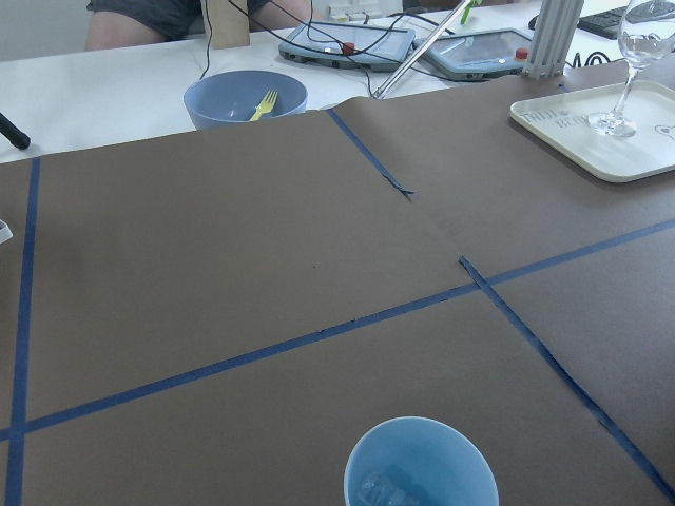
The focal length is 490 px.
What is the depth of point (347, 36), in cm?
118.3
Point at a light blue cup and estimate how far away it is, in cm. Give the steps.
Position in the image: (427, 459)
Edges: (348, 461), (485, 461)
Span in pixels = 485 - 348 = 137 px
True span ≈ 7.3 cm
Depth = focal length * true span / span in pixels = 490 * 7.3 / 137 = 26.1 cm
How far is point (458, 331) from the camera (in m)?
0.43
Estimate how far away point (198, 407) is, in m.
0.37
